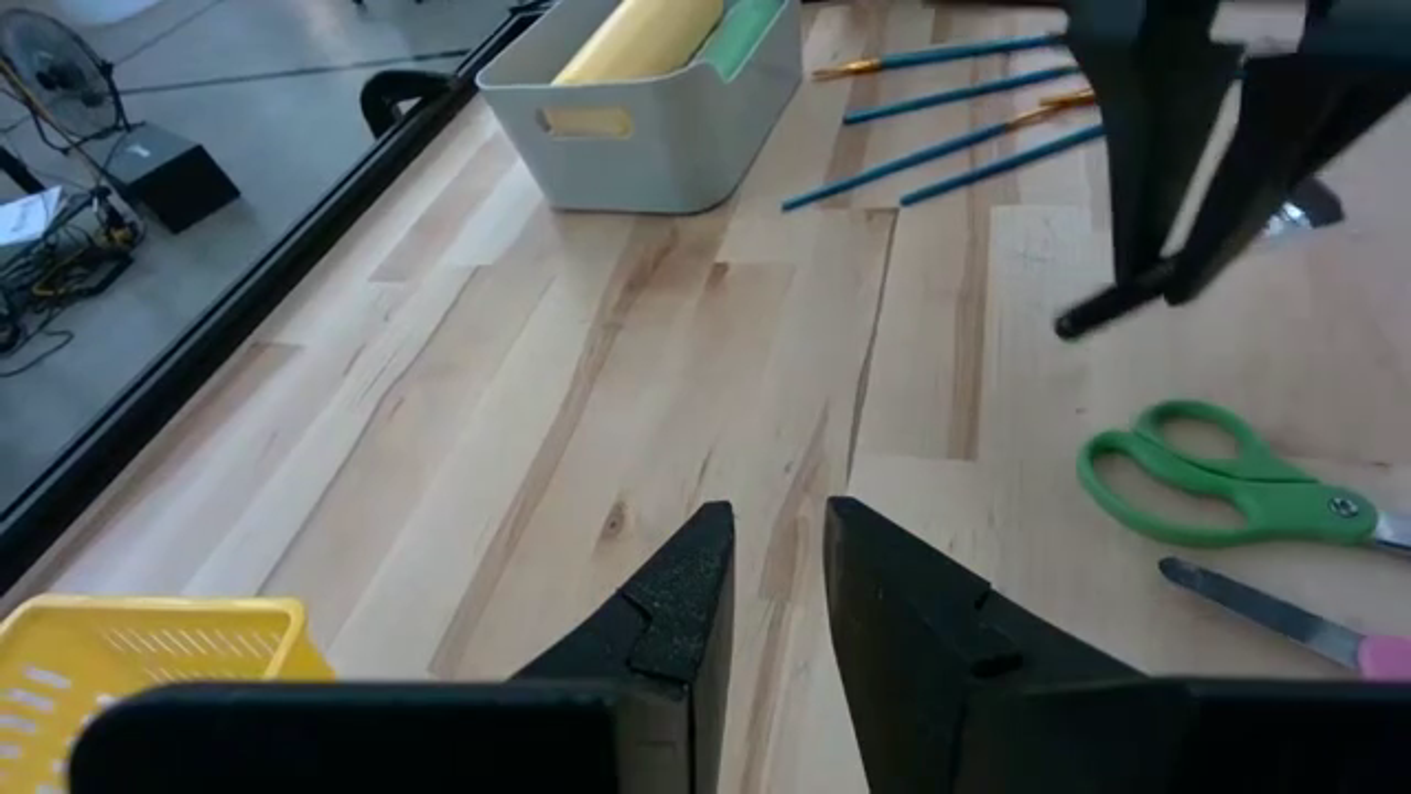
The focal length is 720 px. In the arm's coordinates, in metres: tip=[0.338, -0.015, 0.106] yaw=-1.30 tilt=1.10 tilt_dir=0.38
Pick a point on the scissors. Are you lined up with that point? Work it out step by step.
Scissors: at (1295, 508)
Spot straight below the gripper: (841, 765)
Gap right in the image ≈ 0.144 m
Gap up in the image ≈ 0.061 m
Image right, in the arm's axes = (cos(yaw), sin(yaw)) = (cos(-1.30), sin(-1.30)) = (0.267, -0.964)
Image up, in the arm's axes = (-sin(yaw), cos(yaw)) = (0.964, 0.267)
Move = gap right × image right + gap up × image up = 0.144 × (0.267, -0.964) + 0.061 × (0.964, 0.267) = (0.097, -0.123) m
Target = tip + move = (0.338, -0.015) + (0.097, -0.123) = (0.435, -0.138) m
Length of the move = √(0.097² + (-0.123)²) = 0.157 m
Lined up (within 0.02 m)? 0.157 ≥ 0.02, so no
